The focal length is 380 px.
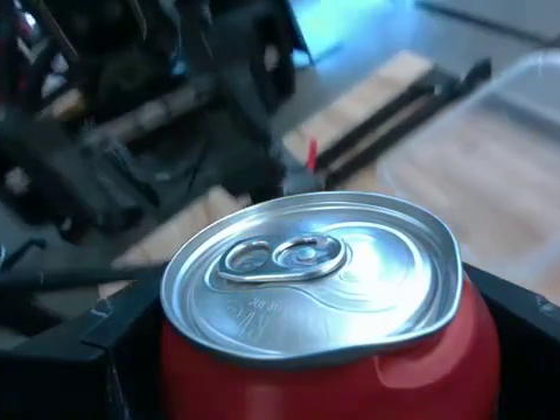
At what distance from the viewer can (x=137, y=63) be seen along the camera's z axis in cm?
21.0

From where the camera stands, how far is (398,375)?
2.52 inches

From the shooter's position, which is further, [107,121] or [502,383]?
[107,121]

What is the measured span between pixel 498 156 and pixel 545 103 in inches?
3.55

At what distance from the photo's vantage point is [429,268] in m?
0.08

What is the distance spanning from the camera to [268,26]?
0.22 m

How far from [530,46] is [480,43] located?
0.671ft

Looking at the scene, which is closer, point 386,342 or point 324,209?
point 386,342

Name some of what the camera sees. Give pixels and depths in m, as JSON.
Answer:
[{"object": "red soda can", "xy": [312, 291], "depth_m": 0.076}]

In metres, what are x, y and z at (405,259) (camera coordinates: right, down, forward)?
(0.027, 0.011, 0.080)

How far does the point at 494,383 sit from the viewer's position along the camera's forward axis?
6.8cm

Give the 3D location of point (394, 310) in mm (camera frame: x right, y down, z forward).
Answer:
(21, 19, 70)

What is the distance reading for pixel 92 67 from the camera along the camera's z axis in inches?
8.07

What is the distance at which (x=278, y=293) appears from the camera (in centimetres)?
7.6

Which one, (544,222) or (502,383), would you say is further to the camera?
(544,222)

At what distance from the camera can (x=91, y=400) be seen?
55mm

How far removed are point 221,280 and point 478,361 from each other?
5.2 centimetres

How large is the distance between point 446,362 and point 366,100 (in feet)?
1.89
